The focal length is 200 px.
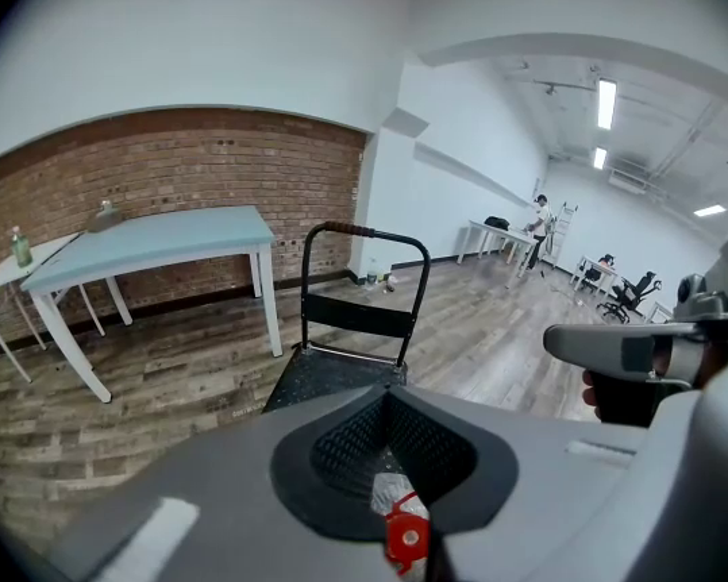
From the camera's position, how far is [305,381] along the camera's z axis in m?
0.861

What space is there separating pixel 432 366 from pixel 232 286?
5.267ft

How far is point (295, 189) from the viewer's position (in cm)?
143.0

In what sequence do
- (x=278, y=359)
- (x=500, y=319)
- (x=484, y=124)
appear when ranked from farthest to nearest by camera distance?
(x=484, y=124), (x=500, y=319), (x=278, y=359)

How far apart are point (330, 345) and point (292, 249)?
0.877 metres

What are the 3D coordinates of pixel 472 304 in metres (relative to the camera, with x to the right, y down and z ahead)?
(1.142, 0.149, 1.972)

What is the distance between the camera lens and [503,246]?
422.3 cm

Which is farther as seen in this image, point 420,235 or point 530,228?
point 530,228

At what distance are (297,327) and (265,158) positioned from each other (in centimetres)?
120.3

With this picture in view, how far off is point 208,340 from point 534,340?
2.619 meters

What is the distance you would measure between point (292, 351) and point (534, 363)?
180.2 cm

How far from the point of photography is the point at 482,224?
8.602ft

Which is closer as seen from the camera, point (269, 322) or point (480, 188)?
point (269, 322)

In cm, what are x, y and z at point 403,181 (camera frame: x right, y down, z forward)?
(34.9, -101.4, 170.7)

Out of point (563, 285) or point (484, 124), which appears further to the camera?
point (563, 285)

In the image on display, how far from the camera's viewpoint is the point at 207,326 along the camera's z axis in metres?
1.241

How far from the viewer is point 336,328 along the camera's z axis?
4.705ft

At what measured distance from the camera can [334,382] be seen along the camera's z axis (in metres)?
0.876

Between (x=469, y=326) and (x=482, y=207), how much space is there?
2.437 metres

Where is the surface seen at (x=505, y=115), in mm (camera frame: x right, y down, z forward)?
(2159, -2770, 2101)

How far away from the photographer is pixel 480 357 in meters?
1.317

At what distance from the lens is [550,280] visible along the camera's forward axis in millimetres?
3185

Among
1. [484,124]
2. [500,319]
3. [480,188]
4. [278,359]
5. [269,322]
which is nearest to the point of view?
[269,322]
